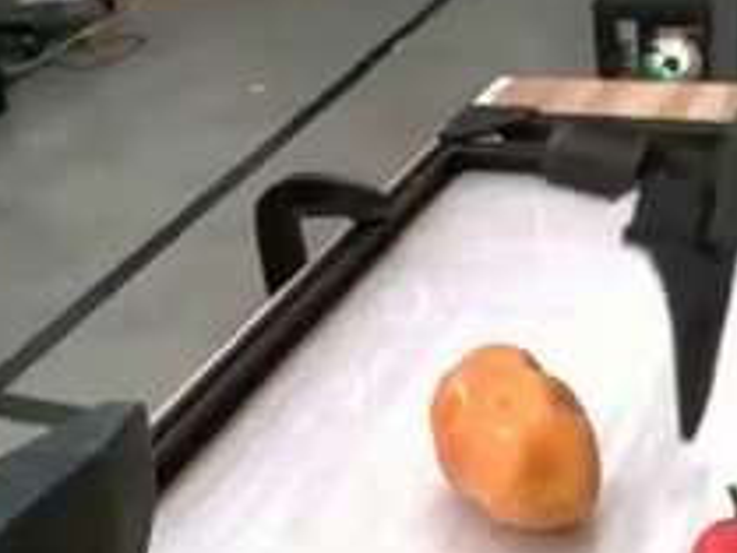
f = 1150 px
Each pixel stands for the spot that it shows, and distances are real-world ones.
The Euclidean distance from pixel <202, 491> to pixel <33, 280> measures 2.06 m.
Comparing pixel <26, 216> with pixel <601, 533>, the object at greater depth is pixel <26, 216>.
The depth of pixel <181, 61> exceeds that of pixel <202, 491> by 3.07 m.
